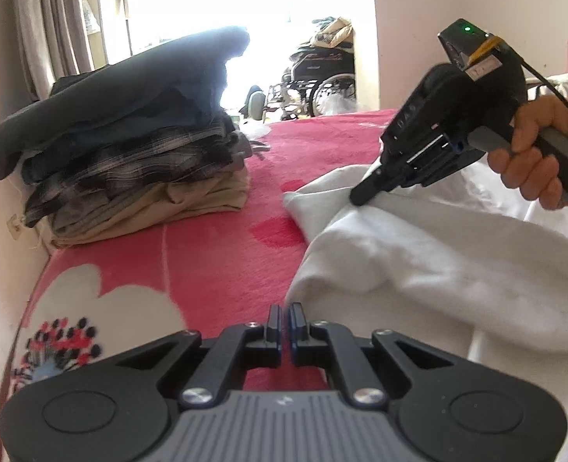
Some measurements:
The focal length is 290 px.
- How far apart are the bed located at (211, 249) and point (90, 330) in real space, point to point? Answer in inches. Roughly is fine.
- 5 in
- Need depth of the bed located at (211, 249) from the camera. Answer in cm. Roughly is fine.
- 23 cm
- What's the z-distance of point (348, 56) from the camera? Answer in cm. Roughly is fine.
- 172 cm
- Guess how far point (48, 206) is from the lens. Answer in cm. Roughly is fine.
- 21 cm
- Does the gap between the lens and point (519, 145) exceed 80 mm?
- yep
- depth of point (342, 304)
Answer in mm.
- 158 mm
